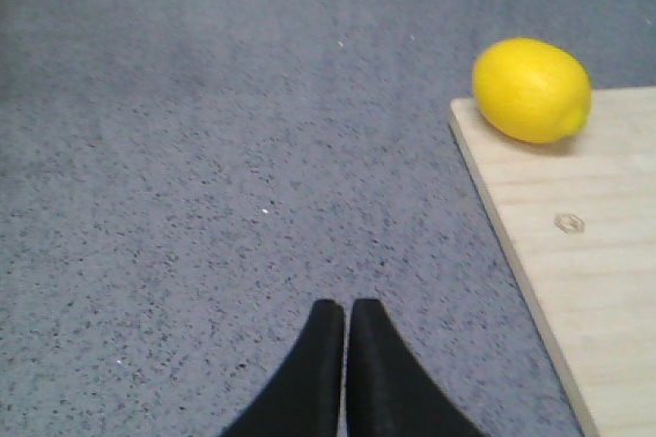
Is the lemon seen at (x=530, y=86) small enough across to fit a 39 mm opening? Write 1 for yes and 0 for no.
0
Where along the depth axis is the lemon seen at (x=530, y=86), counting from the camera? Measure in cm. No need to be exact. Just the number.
37
